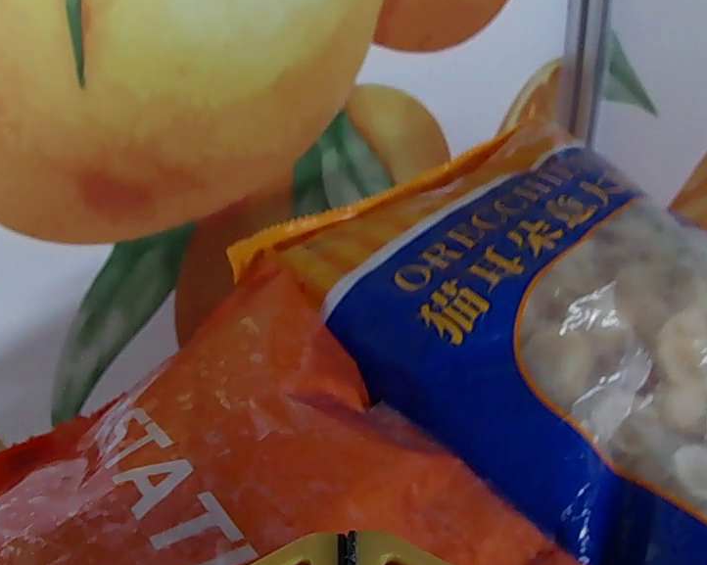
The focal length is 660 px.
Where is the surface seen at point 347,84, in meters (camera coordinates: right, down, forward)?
(-0.004, -0.130, 0.425)

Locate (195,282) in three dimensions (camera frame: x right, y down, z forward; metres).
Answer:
(-0.101, 0.001, 0.418)

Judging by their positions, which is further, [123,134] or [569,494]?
[123,134]

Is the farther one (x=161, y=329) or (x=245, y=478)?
(x=161, y=329)

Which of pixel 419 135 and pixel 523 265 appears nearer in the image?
pixel 523 265

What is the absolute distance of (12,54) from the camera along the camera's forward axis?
0.270 metres

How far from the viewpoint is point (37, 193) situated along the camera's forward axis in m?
0.315

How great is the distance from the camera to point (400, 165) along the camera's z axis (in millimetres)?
499

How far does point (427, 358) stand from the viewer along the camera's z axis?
0.602 feet

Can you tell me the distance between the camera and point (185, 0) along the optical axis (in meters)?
0.319

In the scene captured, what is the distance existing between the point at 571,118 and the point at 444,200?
0.454 metres

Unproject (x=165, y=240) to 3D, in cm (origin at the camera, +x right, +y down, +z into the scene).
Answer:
(-11.2, -2.4, 38.7)

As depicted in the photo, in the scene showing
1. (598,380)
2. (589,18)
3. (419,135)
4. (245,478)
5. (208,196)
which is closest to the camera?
(245,478)

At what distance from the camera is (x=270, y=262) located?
22.2cm

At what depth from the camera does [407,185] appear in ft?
0.894

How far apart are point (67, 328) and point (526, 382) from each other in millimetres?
288

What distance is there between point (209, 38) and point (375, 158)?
17.2 centimetres

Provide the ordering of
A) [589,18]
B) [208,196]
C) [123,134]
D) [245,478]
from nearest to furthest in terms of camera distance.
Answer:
[245,478]
[123,134]
[208,196]
[589,18]

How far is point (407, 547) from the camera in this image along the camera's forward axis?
8.6cm

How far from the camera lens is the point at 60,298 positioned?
0.353m

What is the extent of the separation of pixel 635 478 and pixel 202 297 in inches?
12.68

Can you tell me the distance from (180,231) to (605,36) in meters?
0.436

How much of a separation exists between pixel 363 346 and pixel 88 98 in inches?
8.36
